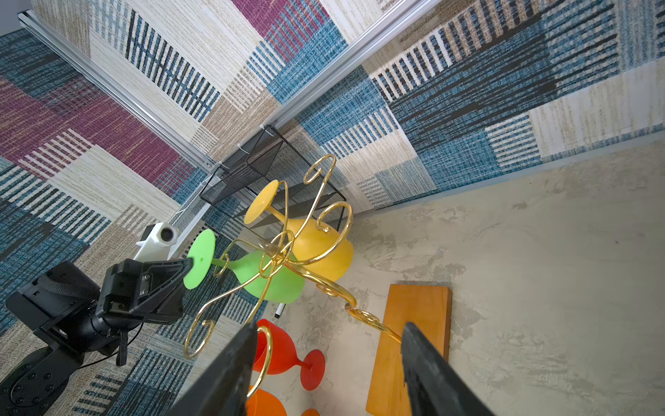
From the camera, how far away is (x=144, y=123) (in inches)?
29.34

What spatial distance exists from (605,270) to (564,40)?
0.32 metres

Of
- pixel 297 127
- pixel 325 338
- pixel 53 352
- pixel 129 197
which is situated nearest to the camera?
pixel 53 352

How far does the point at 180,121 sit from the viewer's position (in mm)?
731

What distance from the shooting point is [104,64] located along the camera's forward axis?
651 mm

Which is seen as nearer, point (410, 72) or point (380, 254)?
point (410, 72)

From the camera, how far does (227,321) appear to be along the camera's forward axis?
2.602ft

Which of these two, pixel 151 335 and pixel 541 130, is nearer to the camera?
pixel 541 130

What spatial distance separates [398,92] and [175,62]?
53.7 cm

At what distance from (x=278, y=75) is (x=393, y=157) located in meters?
0.33

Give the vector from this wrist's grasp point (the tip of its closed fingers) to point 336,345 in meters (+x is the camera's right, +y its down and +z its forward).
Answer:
(0.019, 0.246, 0.433)

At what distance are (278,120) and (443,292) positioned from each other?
480 mm

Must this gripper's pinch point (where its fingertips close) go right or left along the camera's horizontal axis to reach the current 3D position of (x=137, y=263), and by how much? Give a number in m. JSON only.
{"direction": "left", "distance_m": 0.268}

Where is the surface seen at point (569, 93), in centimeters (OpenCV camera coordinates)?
(40.4, -17.7, 39.2)

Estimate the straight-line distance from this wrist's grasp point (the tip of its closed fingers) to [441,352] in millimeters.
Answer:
371

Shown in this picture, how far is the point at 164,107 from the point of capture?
0.70 m

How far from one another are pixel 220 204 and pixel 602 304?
3.106 feet

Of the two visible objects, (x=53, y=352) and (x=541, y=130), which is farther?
(x=541, y=130)

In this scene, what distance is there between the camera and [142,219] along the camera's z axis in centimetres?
69.0

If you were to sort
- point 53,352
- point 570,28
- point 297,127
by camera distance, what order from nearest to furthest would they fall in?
point 53,352
point 570,28
point 297,127

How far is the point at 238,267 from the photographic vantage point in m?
0.34

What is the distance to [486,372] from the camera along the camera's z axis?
1.102 ft

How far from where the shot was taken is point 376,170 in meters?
0.64

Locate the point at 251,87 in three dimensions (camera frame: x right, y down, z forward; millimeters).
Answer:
(-186, -266, 562)

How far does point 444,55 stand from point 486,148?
8.32 inches

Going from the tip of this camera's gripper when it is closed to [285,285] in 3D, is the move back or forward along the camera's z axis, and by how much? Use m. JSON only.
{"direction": "forward", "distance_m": 0.263}

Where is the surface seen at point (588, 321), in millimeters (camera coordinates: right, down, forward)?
(335, 140, 300)
